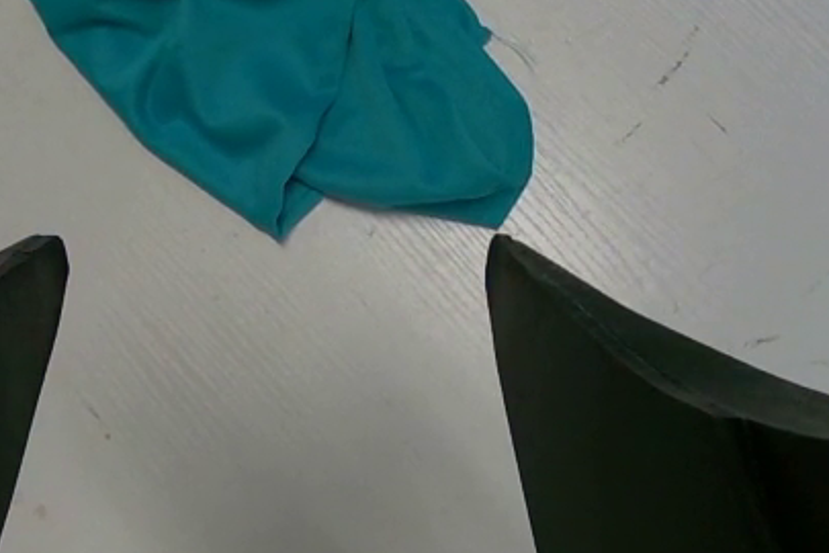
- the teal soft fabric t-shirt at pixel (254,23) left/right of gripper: Left.
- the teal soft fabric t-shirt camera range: 0.385 metres.
